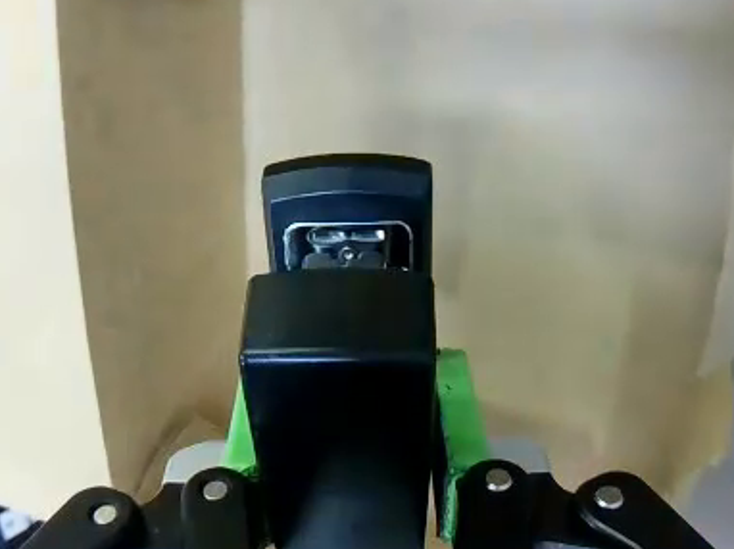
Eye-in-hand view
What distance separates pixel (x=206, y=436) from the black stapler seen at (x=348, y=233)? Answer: Approx. 18.0 centimeters
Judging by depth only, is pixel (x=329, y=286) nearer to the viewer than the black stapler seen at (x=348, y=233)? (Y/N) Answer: Y
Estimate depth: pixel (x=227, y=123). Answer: Approx. 25.7 centimeters
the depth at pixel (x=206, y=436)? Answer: Approx. 28.4 centimeters
